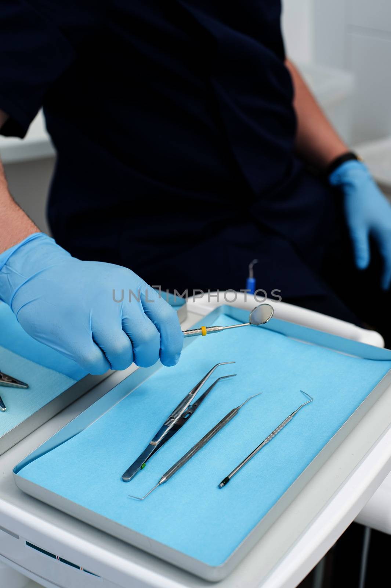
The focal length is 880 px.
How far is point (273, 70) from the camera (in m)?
1.234
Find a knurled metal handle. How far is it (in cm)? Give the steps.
Location: (202, 331)
Edge pixels: (183, 333), (222, 329)
Apparent span = √((222 - 183)² + (333 - 329)²) = 39 px
Actual span ≈ 4.1 cm
Depth = focal length · actual span / apparent span = 880 · 4.1 / 39 = 92.5 cm
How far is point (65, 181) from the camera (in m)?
1.238
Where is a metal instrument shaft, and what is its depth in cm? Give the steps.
Location: (196, 447)
Edge pixels: (136, 499), (261, 392)
Apparent span = √((261 - 136)² + (499 - 392)²) = 165 px
Actual span ≈ 15.4 cm
Depth = focal length · actual span / apparent span = 880 · 15.4 / 165 = 82.1 cm
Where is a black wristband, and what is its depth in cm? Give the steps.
Location: (340, 161)
Edge pixels: (324, 172), (355, 154)
Apparent span = √((355 - 324)² + (172 - 154)²) = 36 px
Actual span ≈ 5.8 cm
Depth = focal length · actual span / apparent span = 880 · 5.8 / 36 = 141.8 cm
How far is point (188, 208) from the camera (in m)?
1.204
